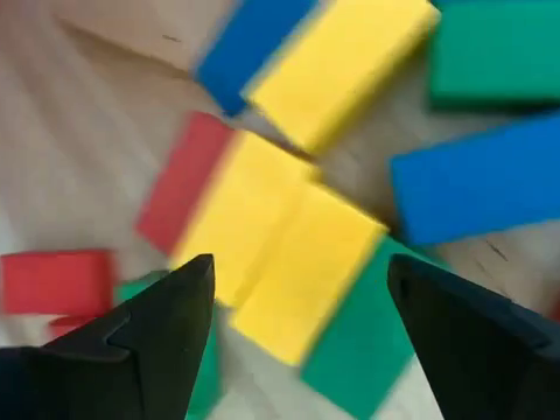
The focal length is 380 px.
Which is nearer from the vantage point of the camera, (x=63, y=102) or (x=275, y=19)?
(x=275, y=19)

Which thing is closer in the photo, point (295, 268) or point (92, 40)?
point (295, 268)

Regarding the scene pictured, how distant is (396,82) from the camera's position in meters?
0.145

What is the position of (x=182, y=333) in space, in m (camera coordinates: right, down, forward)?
(-0.020, 0.025, 0.077)

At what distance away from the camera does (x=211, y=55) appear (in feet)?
0.530

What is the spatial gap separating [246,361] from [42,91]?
0.553 feet

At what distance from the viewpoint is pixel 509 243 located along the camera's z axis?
0.457 feet

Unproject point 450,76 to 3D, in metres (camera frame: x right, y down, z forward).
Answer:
(0.051, -0.040, 0.113)

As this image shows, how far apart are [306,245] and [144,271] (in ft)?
0.304

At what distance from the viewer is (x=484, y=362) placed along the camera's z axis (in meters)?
0.068

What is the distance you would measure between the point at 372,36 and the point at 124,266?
14.9 cm

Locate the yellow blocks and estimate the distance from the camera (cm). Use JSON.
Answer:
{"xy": [275, 252], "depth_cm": 13.3}

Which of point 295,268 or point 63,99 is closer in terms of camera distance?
point 295,268

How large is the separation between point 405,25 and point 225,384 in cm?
16.2

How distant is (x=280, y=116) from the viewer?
0.421ft

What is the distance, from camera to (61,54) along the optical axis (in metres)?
0.188

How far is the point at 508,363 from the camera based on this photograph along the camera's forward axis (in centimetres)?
6.3

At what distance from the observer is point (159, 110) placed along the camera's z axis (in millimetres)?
174
